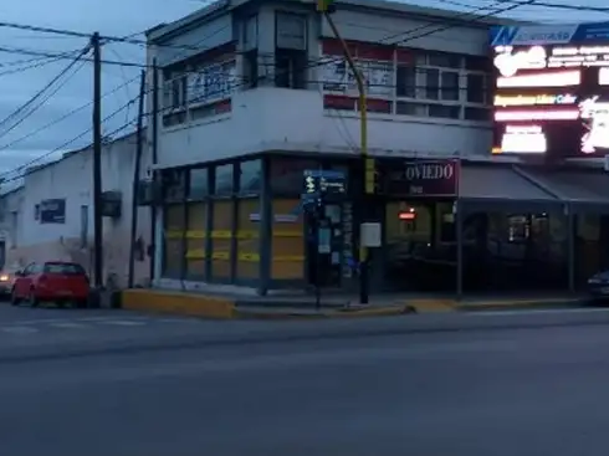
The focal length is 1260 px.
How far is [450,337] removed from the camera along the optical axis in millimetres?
20641

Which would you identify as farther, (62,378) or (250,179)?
(250,179)

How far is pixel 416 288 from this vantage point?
117ft

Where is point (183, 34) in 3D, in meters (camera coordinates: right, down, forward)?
(-3.69, -5.90, 38.37)

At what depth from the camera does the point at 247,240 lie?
3435 centimetres

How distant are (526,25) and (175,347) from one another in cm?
2017

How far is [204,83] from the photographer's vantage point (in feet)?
123

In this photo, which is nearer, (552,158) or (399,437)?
(399,437)

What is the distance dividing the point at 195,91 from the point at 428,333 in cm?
1859

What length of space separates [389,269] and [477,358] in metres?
18.2

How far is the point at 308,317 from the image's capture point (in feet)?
92.9

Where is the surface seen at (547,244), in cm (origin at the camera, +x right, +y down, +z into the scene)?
(731, 48, 3798)

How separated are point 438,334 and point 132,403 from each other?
923 cm

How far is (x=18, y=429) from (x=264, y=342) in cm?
943

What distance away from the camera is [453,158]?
1296 inches

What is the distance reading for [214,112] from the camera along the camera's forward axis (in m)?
36.0

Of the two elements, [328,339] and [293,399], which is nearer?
[293,399]

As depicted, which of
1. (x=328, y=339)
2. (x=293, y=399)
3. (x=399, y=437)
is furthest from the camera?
(x=328, y=339)

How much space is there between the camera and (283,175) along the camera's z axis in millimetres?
33233

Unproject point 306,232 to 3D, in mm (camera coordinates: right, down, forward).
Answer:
(51, 128, 33392)

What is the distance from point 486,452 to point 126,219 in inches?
1364

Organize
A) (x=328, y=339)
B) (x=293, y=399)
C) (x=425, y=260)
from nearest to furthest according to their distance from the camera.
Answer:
(x=293, y=399), (x=328, y=339), (x=425, y=260)

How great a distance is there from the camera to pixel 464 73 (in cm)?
3669
